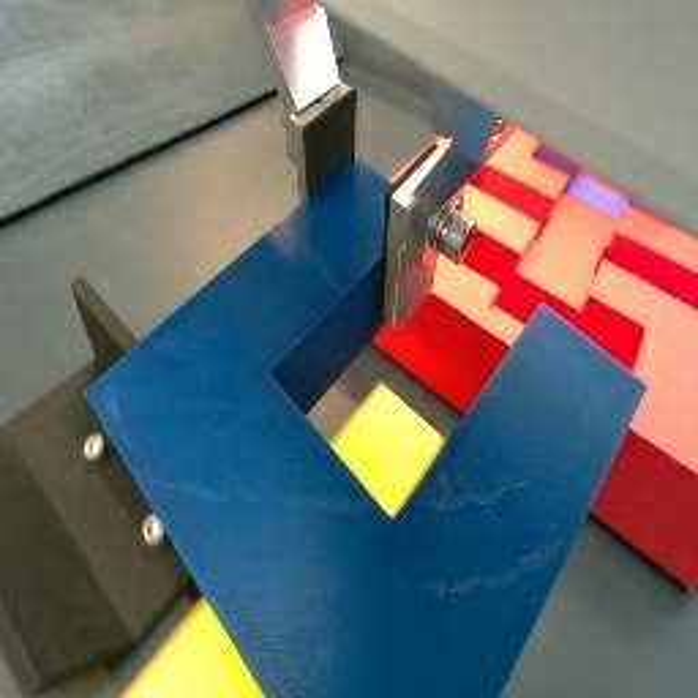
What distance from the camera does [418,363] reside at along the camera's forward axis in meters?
0.260

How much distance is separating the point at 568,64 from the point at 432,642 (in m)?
0.084

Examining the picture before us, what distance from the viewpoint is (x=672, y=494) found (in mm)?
191

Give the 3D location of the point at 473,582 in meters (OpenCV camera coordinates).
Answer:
(0.030, 0.040, 0.096)

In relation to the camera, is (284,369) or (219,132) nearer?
(284,369)

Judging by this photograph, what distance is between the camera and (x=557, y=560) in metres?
0.098

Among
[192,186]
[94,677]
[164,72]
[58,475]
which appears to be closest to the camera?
[94,677]

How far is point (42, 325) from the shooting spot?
26.7cm

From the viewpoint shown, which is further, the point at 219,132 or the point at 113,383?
the point at 219,132

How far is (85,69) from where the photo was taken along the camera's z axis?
0.358 m

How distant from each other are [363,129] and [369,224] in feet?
1.110

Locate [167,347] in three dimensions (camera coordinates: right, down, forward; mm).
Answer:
(-51, 0, 124)

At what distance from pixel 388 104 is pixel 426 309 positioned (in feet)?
1.056

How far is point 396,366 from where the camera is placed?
273mm

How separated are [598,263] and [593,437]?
0.205m

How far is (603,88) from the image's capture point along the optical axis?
0.056 metres

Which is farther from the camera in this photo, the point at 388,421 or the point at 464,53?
the point at 388,421

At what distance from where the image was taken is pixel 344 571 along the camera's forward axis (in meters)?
0.096

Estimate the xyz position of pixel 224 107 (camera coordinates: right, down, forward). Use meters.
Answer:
(-0.119, -0.185, 0.432)

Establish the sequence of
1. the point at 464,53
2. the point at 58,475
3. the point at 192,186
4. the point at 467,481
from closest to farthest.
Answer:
the point at 464,53 → the point at 467,481 → the point at 58,475 → the point at 192,186

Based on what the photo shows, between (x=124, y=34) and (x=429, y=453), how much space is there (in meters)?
0.391

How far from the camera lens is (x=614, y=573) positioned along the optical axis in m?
0.210

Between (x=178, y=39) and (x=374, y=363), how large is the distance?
326 mm
